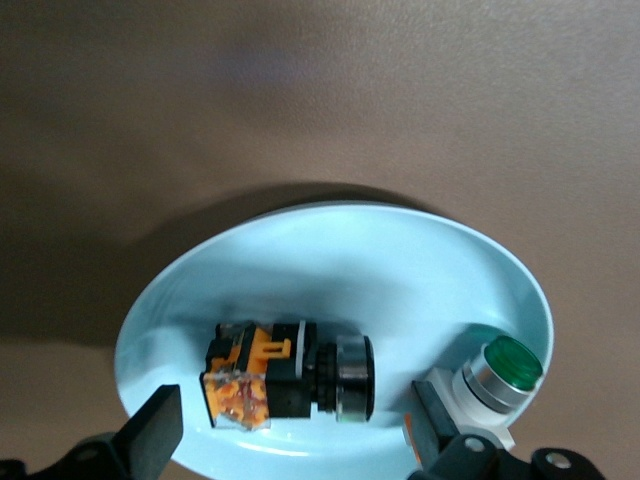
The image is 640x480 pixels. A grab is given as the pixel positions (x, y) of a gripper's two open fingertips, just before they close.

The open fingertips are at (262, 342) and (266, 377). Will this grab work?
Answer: No

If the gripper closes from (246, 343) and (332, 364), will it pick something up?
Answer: No

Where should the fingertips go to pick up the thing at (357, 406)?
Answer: [[191, 326], [376, 378]]

